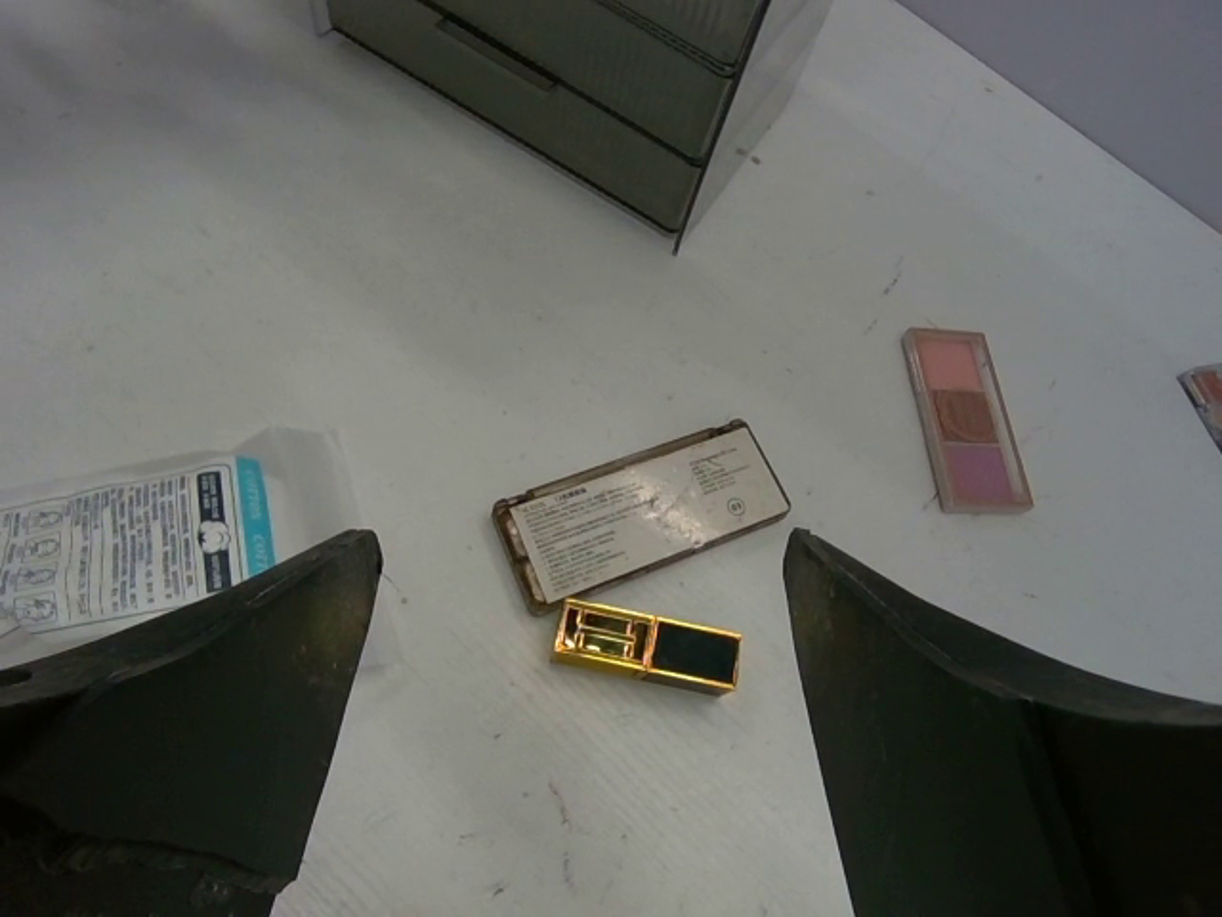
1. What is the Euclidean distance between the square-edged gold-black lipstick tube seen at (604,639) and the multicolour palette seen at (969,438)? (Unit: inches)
~8.7 inches
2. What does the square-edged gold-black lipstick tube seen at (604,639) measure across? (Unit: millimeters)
~25 millimeters
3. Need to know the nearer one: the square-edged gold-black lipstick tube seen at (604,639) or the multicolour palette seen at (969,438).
the square-edged gold-black lipstick tube
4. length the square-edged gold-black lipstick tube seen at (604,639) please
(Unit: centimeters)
~7.3 centimeters
